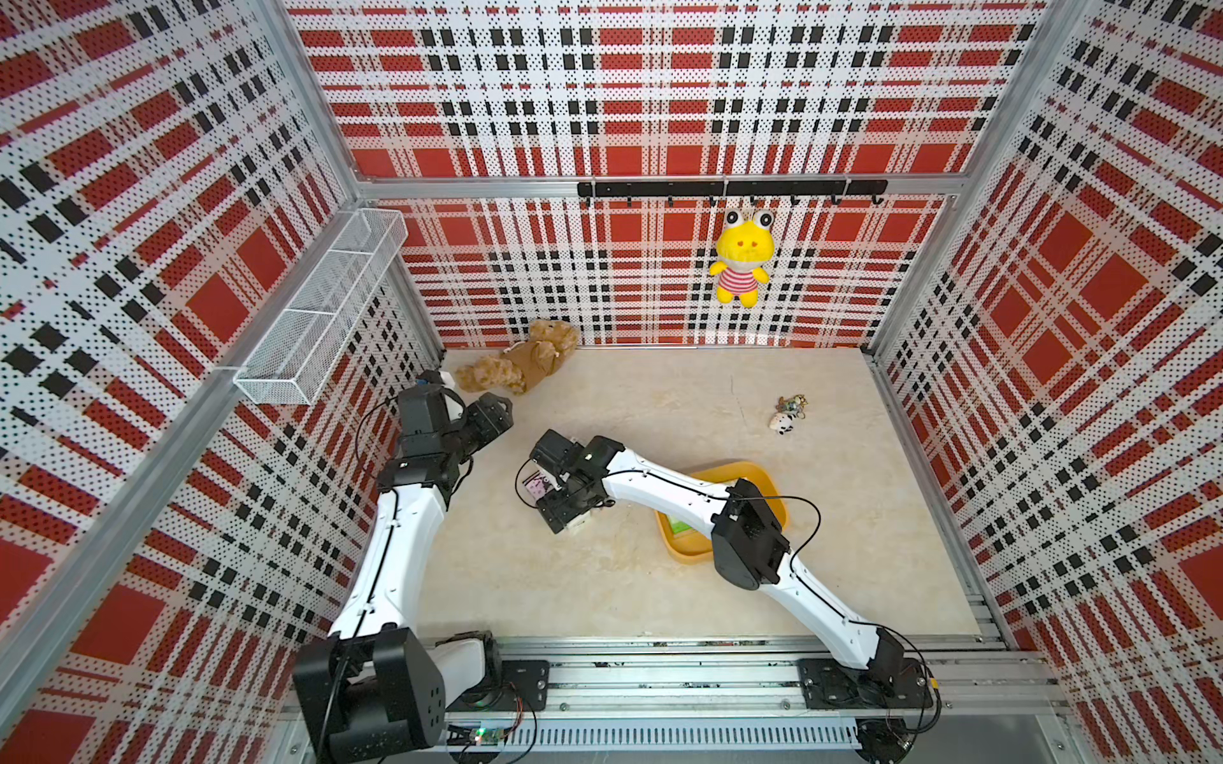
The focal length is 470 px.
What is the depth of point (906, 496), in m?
0.980
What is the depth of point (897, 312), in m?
1.148
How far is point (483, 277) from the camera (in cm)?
111.8
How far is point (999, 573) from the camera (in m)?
0.874
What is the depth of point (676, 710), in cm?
73.6
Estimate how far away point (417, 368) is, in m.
1.208
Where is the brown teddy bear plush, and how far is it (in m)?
(518, 367), 1.074 m
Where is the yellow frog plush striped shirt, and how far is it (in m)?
(744, 244), 0.928 m
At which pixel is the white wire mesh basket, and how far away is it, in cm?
(286, 366), 69.4 cm
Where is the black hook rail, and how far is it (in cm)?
(627, 189), 89.6 cm
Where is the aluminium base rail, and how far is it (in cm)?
(733, 696), 74.5 cm
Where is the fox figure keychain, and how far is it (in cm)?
(798, 404), 110.2 cm
